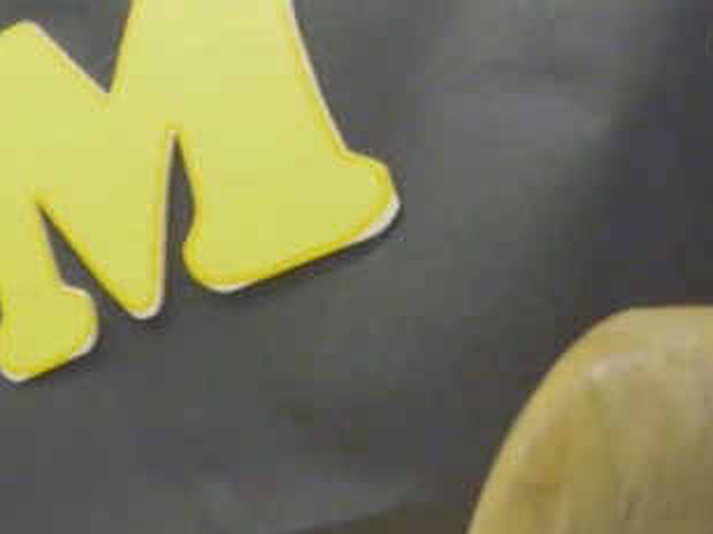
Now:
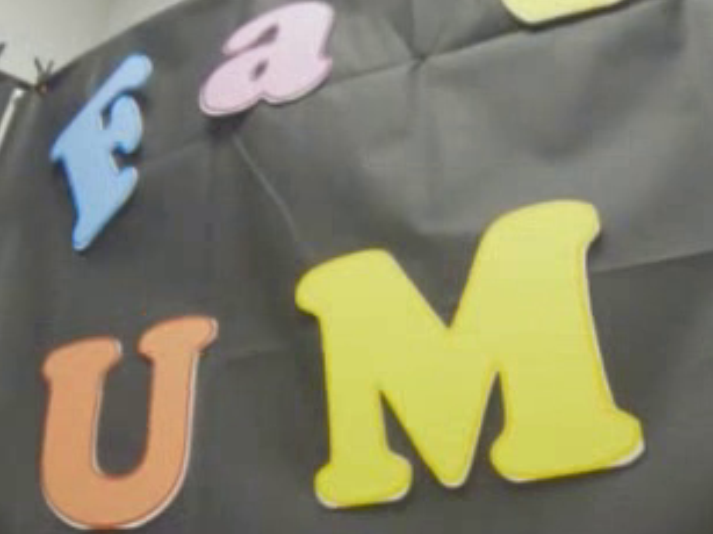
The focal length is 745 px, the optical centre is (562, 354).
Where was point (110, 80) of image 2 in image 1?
out of view
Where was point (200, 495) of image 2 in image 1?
out of view
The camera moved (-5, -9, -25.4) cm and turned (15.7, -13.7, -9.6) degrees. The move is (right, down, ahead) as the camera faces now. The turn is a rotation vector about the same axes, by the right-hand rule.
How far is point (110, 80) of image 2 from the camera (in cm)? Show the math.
Same point in image 1: out of view, so can't triangulate
Depth ~ 108.3 cm
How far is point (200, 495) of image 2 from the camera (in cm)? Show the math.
Same point in image 1: out of view, so can't triangulate
Depth ~ 78.0 cm
